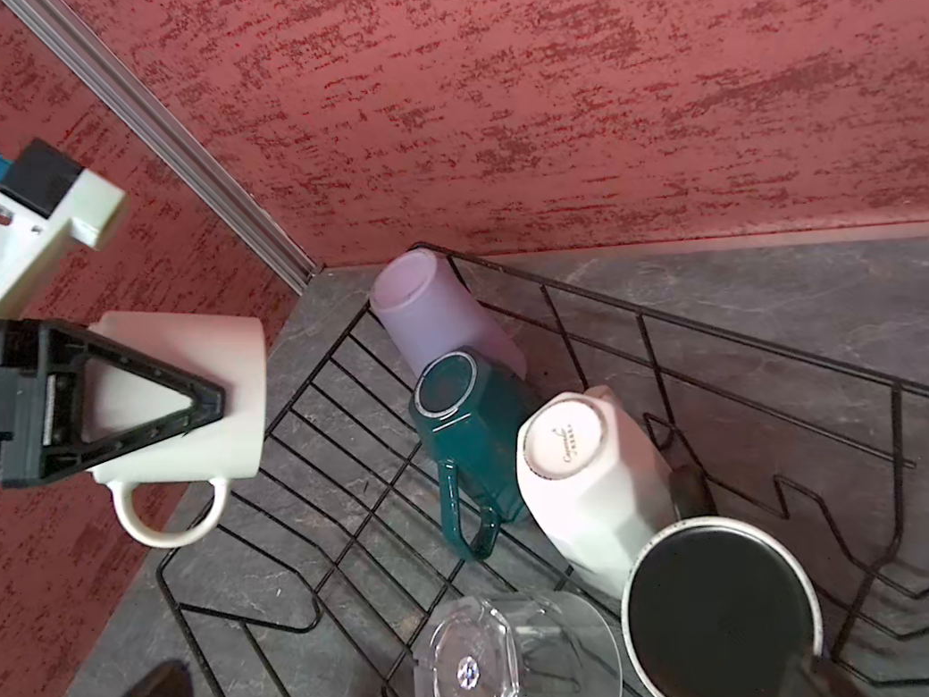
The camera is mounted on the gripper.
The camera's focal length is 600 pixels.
If the picture were mirrored top-to-bottom, would the black mug at (717, 619) then sit nearer the top edge than the lavender tumbler? Answer in JSON.
Answer: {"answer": "yes"}
From the camera's view, is the claim 'the white mug at (188, 349) is not right of the lavender tumbler' mistaken? Answer in JSON.
Answer: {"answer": "no"}
From the camera's view, which side of the black mug at (717, 619), right or left, is farther from the gripper? Answer in JSON.
Answer: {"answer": "right"}
If the white mug at (188, 349) slid straight toward the gripper, which way would it move across this image, left or right? Answer in JSON.
Answer: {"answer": "right"}
Suppose the image is mirrored top-to-bottom; is the lavender tumbler then positioned higher in it than the black mug at (717, 619)? Answer in JSON.
Answer: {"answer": "no"}
After rotating this photo by 180 degrees, is the black mug at (717, 619) to the left or right of the lavender tumbler? Answer in JSON.
Answer: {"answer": "left"}
